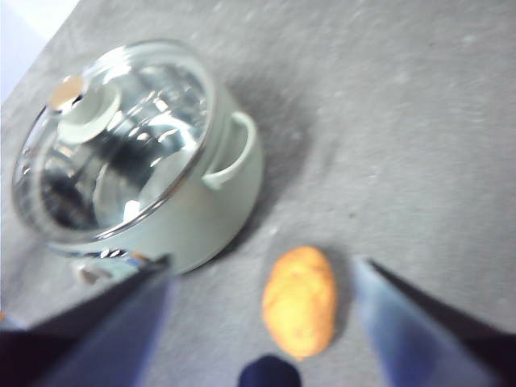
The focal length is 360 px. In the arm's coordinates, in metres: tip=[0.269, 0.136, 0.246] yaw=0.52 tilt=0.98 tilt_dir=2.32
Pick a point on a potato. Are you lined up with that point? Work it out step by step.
Potato: pixel (300, 301)
Going straight down, the gripper lands at: (347, 359)
Error right in the image ≈ -0.027 m
Error up in the image ≈ 0.037 m
Image right, in the arm's axes = (cos(yaw), sin(yaw)) = (cos(0.52), sin(0.52)) = (0.868, 0.497)
Image up, in the arm's axes = (-sin(yaw), cos(yaw)) = (-0.497, 0.868)
Move = error right × image right + error up × image up = -0.027 × (0.868, 0.497) + 0.037 × (-0.497, 0.868) = (-0.042, 0.019) m
Target = tip + move = (0.269, 0.136) + (-0.042, 0.019) = (0.227, 0.155) m
Length of the move = √((-0.042)² + 0.019²) = 0.046 m
Lined up (within 0.02 m)? 0.046 ≥ 0.02, so no
